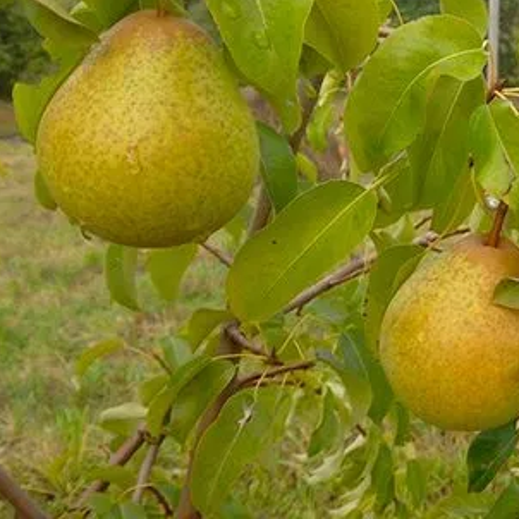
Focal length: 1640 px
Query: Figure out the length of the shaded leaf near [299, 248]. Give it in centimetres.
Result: 7.1 cm
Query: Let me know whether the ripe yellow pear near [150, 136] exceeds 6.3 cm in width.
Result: yes
